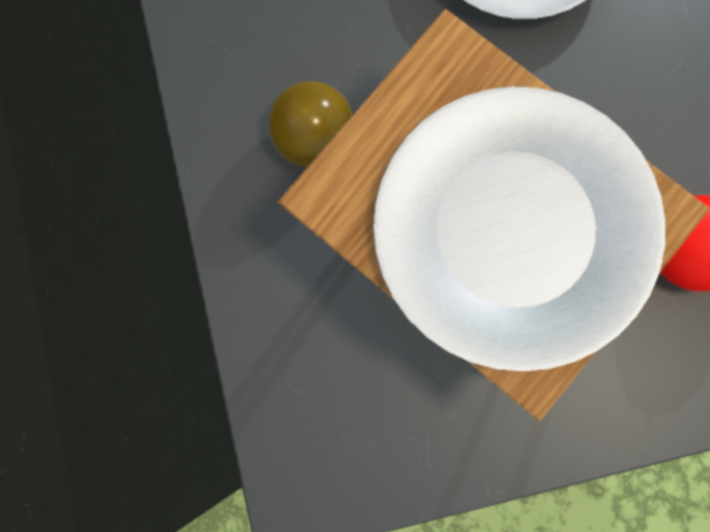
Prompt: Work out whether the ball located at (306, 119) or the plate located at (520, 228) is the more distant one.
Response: the ball

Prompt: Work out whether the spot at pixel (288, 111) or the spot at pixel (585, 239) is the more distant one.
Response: the spot at pixel (288, 111)

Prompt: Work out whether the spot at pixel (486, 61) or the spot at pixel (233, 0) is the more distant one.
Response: the spot at pixel (233, 0)

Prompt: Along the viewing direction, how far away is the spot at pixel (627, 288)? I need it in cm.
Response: approximately 40.3cm

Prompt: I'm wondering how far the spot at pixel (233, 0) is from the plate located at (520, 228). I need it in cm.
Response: approximately 35.9cm

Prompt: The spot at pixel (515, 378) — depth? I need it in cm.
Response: approximately 41.7cm

